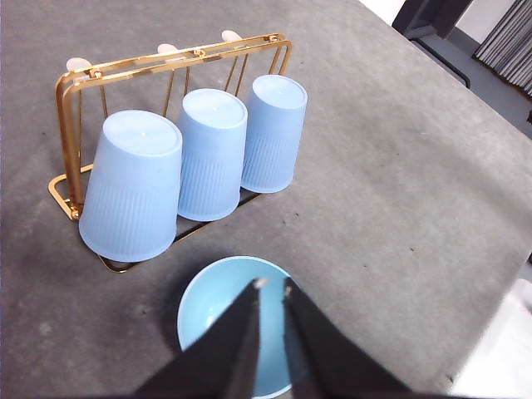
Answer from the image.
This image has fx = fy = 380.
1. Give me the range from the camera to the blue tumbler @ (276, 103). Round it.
36 cm from the camera.
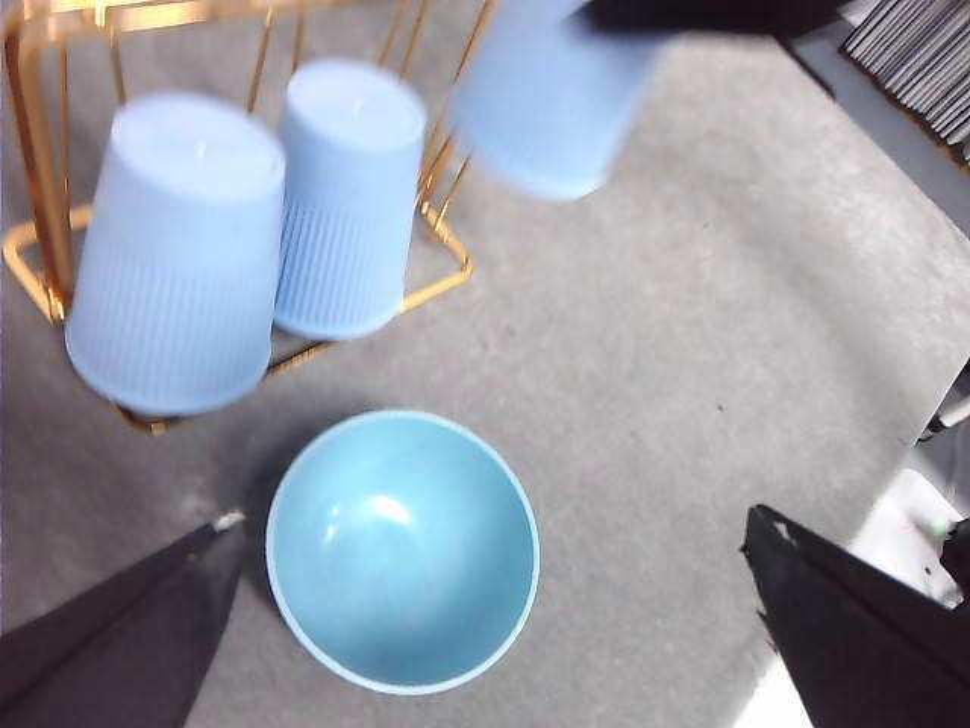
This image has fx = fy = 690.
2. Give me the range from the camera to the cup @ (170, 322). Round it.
26 cm from the camera.
